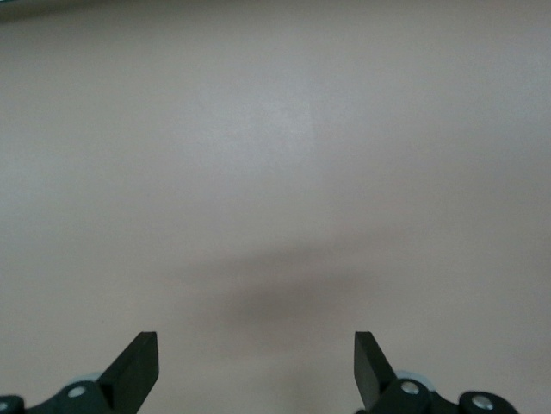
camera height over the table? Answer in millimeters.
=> 605
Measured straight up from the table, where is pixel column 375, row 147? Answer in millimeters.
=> 0
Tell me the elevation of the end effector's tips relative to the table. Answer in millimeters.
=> 449
